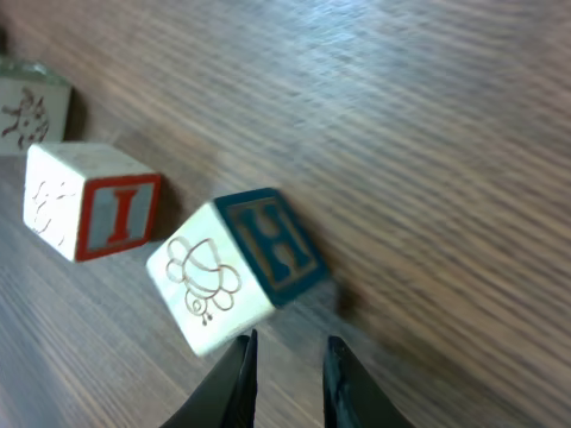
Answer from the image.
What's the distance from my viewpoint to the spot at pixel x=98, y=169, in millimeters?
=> roughly 121mm
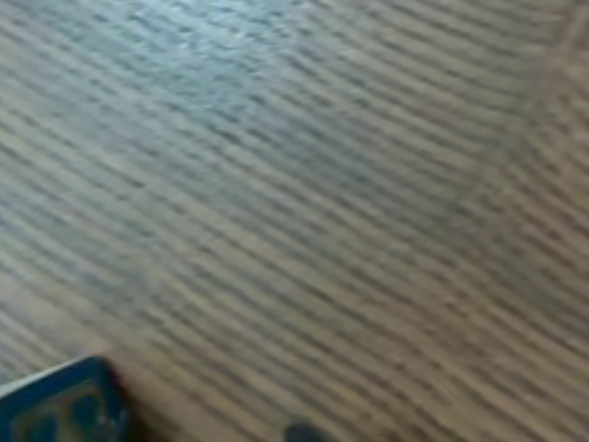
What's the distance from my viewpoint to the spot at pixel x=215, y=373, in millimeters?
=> roughly 121mm
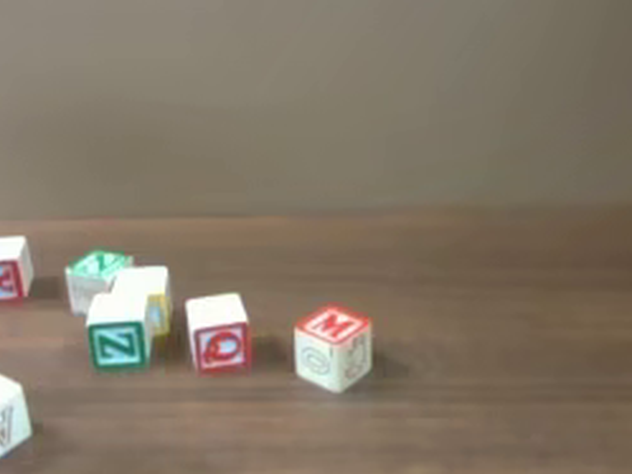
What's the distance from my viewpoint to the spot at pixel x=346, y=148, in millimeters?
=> roughly 614mm
